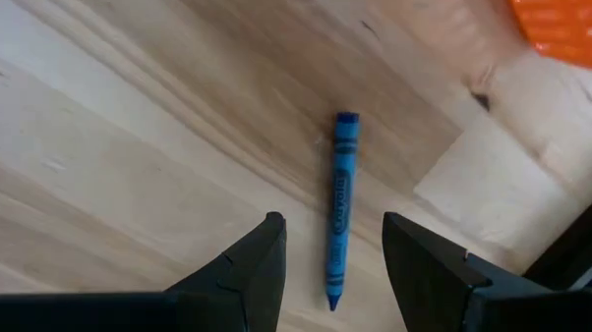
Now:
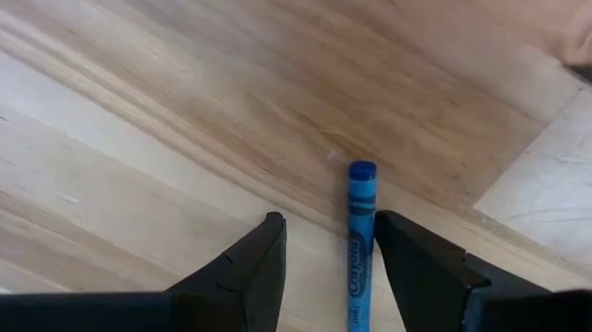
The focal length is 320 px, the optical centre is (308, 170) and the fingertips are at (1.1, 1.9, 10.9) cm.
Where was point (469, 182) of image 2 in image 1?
[413, 170]
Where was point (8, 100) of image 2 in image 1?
[12, 56]
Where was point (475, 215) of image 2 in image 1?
[414, 196]
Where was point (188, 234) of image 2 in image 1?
[180, 209]
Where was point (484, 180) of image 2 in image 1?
[422, 169]
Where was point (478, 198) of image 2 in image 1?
[417, 183]
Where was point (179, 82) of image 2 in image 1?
[204, 66]
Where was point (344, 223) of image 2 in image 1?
[327, 200]
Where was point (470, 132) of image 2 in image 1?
[417, 132]
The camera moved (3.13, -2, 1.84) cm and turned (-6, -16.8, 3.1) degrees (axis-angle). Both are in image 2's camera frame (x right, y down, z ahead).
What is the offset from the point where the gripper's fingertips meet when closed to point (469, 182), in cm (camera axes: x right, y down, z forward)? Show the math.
In image 1: (413, 170)
Lens distortion: small
Corrected for the turn = (413, 170) rotated by (6, 16.8, -3.1) degrees = (532, 124)
Parallax in x = 532 - 469 = 63 px
Pixels from centre = 532 - 308 = 224 px
Depth = (focal length * move right - pixels from centre * move ahead) / parallax = (320 * 3.13 - 224 * 1.84) / 63 = (1001.6 - 412.16) / 63 = 589.44 / 63 = 9.4 cm
Right of the camera = (x - centre x) * depth / focal length = (469 - 308) * 9.4 / 320 = 4.7 cm
Down from the camera = (y - centre y) * depth / focal length = (182 - 170) * 9.4 / 320 = 0.4 cm
From the fingertips = (right, down, depth) - fingertips = (4.7, 0.4, 9.4) - (1.1, 1.9, 10.9) = (3.6, -1.5, -1.5) cm
Between the fingers? no
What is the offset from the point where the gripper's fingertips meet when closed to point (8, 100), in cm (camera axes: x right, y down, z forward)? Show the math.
In image 1: (12, 56)
Lens distortion: small
Corrected for the turn = (12, 56) rotated by (6, 16.8, -3.1) degrees = (140, 54)
Parallax in x = 140 - 8 = 132 px
Pixels from centre = 140 - 308 = -168 px
Depth = (focal length * move right - pixels from centre * move ahead) / parallax = (320 * 3.13 - (-168) * 1.84) / 132 = (1001.6 - (-309.12)) / 132 = 1310.72 / 132 = 9.9 cm
Right of the camera: about -9.5 cm
Down from the camera: about -2.2 cm
From the fingertips = (right, down, depth) - fingertips = (-9.5, -2.2, 9.9) - (1.1, 1.9, 10.9) = (-10.6, -4.1, -1.0) cm
Between the fingers? no
